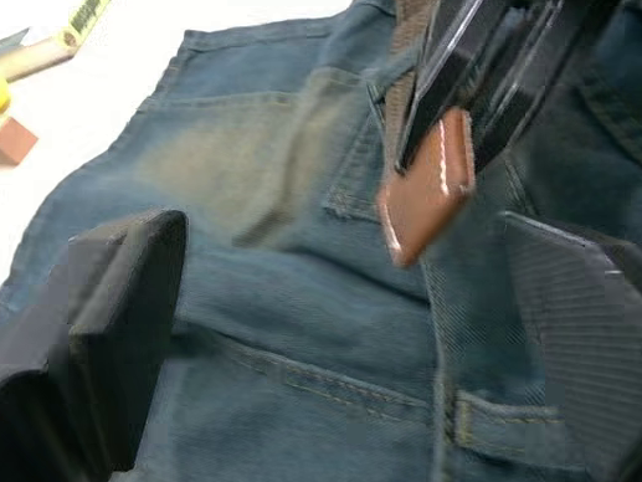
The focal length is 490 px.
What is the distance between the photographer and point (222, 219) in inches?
10.10

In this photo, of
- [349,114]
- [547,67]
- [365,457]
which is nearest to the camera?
[547,67]

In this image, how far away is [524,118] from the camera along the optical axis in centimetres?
11.5

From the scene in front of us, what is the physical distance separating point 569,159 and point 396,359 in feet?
0.331

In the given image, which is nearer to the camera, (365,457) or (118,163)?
(365,457)

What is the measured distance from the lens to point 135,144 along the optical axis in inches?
13.74

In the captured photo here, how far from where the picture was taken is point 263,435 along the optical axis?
0.598ft

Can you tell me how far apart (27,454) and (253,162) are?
0.757 feet

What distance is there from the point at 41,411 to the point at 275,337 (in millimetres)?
148

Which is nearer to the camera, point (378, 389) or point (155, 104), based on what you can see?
point (378, 389)

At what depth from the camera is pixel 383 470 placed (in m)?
0.156

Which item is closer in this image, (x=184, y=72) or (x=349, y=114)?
(x=349, y=114)

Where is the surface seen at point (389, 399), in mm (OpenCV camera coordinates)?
(23, 53, 167)

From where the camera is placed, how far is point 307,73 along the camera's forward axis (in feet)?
0.992

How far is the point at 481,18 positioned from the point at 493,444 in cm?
11.6

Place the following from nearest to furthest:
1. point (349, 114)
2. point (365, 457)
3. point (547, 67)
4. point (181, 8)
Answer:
point (547, 67) → point (365, 457) → point (349, 114) → point (181, 8)

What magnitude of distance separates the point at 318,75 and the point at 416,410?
0.204m

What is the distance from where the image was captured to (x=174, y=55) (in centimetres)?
41.2

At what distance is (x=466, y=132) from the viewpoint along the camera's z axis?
107 mm

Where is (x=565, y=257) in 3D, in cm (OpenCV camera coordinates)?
(3.9, 0.3, 8.0)

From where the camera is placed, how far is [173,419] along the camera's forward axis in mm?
204

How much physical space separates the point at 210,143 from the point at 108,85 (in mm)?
201

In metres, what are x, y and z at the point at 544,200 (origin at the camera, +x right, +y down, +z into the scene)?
(0.082, -0.015, 0.180)
